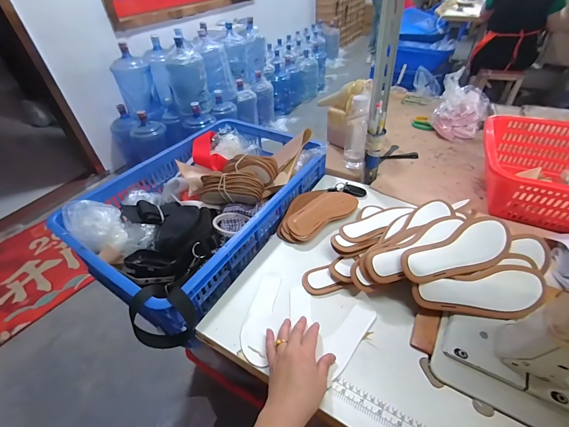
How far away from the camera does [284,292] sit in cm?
52.1

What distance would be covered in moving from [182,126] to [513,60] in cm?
237.6

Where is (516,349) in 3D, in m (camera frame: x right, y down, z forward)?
(0.305, 0.179, 0.374)

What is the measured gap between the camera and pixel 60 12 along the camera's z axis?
161.1cm

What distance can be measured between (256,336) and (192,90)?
191.5 cm

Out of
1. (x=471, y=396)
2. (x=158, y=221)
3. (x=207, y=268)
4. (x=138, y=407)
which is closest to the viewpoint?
(x=471, y=396)

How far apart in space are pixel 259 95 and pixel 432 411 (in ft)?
7.859

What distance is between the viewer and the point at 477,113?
92.7cm

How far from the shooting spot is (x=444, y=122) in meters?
0.933

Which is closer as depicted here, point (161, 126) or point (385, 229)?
point (385, 229)

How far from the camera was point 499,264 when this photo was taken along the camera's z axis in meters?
0.461

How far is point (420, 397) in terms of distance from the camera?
1.274ft

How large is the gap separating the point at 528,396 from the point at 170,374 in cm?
119.3

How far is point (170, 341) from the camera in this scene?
498mm

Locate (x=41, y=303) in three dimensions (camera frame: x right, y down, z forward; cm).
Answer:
(-118.6, 44.0, 138.9)

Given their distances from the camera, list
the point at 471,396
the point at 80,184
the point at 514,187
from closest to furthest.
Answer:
the point at 471,396, the point at 514,187, the point at 80,184

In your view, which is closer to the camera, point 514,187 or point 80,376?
point 514,187

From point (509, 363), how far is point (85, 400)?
1373mm

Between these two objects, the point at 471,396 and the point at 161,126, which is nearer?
the point at 471,396

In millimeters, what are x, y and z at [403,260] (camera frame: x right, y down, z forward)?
(197, 77, 470)

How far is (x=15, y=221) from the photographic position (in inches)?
68.37

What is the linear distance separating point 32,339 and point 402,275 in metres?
1.556

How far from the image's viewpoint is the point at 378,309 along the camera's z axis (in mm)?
489
